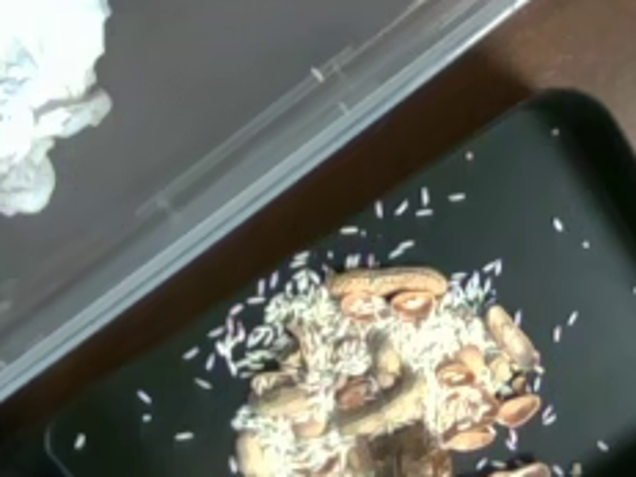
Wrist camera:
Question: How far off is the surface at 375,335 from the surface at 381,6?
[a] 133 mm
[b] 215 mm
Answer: [a] 133 mm

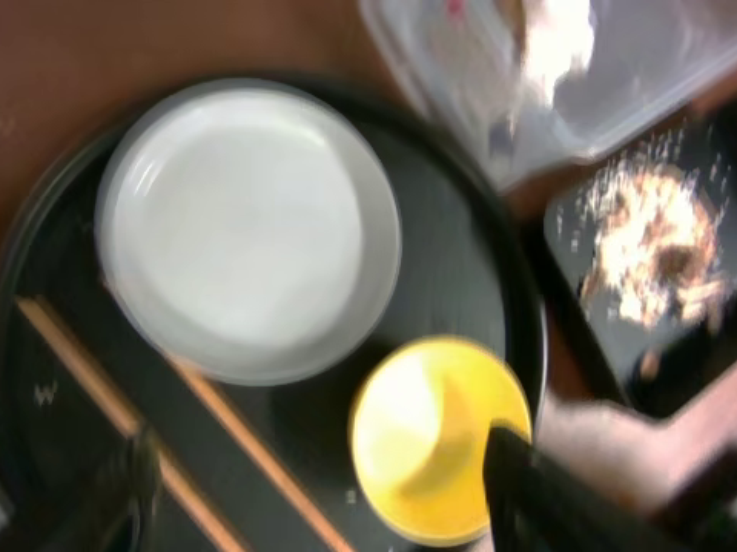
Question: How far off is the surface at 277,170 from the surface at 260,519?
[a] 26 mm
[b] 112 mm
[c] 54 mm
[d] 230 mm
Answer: [d] 230 mm

